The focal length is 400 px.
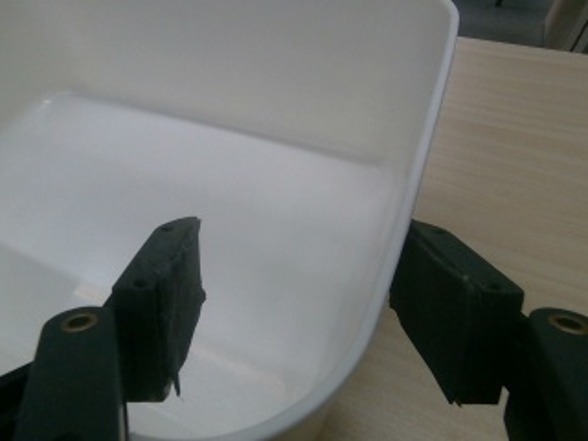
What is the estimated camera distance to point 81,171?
0.751 feet

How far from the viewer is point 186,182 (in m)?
0.221

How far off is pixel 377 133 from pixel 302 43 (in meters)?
0.061

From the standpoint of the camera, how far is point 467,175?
0.240 metres

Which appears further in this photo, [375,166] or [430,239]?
[375,166]

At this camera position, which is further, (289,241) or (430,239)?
(289,241)

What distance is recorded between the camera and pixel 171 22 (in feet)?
0.748

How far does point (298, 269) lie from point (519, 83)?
233 millimetres

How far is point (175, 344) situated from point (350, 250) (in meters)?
0.127

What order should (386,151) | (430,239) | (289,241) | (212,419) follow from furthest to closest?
(386,151), (289,241), (212,419), (430,239)

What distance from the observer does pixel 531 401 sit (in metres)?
0.068

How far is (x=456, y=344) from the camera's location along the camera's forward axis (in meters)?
0.076

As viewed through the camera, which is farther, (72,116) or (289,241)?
(72,116)

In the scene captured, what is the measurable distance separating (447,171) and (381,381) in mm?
133

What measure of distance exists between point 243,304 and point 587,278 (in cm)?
16.0

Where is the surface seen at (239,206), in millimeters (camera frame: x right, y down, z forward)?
(-29, -7, 210)

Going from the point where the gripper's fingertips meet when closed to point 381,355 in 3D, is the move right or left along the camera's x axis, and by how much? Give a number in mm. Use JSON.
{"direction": "right", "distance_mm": 37}

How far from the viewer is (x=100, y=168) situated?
0.756 feet

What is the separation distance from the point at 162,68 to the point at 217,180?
88 millimetres

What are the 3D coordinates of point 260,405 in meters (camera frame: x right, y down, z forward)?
(-0.014, 0.072, 0.155)

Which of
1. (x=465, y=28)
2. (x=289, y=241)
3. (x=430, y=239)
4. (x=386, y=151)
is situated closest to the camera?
(x=430, y=239)

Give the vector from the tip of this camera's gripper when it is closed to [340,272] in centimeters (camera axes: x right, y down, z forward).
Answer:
(2.2, 1.7, 7.3)

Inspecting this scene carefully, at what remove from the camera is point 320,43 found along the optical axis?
0.666 ft

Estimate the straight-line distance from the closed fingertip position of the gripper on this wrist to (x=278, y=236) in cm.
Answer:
8.6

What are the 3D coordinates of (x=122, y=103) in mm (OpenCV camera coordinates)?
(-121, -82, 271)

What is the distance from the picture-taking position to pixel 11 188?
0.222 metres

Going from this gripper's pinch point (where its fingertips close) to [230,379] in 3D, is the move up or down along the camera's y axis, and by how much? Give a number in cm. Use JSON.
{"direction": "down", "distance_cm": 5.9}
